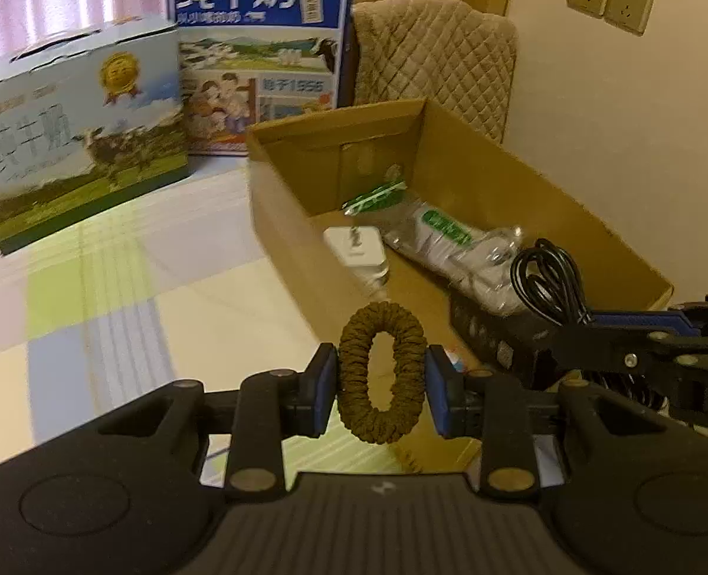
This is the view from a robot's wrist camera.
the point at (144, 23) camera distance: 39.2 cm
lens-to-point at (643, 460) distance: 5.8 cm
closest between the point at (577, 288) and the point at (248, 457): the point at (248, 457)
greater camera distance (the point at (390, 166), the point at (290, 153)): the point at (390, 166)
the point at (376, 219) camera range: 46.9 cm
